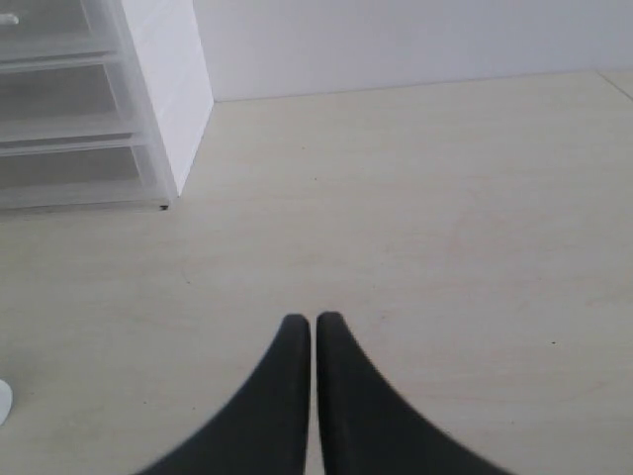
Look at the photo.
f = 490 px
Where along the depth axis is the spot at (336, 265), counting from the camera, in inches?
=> 15.1 in.
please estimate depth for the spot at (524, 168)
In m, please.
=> 0.478 m.
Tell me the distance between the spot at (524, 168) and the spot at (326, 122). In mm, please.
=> 233 mm.
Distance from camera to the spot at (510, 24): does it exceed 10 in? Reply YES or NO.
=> YES.
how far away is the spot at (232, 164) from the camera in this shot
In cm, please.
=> 52.6 cm.
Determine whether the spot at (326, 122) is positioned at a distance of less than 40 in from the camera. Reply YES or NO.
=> YES.
